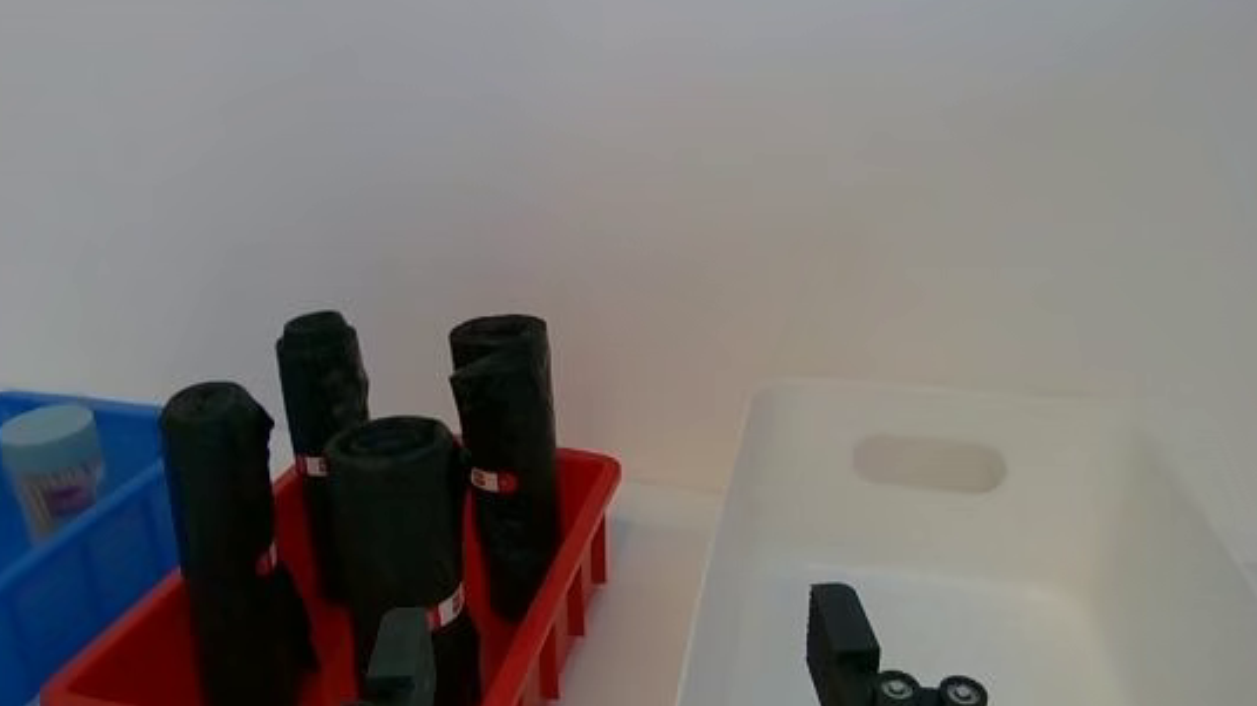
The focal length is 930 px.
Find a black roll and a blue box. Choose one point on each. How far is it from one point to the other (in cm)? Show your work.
Black roll: at (252, 629), depth ≈ 39.5 cm
Blue box: at (22, 606), depth ≈ 42.8 cm
Offset across the image ≈ 12.1 cm
Depth offset = 42.8 - 39.5 = 3.3 cm
Distance = sqrt(offset across the image^2 + depth offset^2) = sqrt(12.1^2 + 3.3^2) = 12.5 cm
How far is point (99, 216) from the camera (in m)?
0.68
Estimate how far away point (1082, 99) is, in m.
0.47
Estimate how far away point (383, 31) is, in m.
0.56
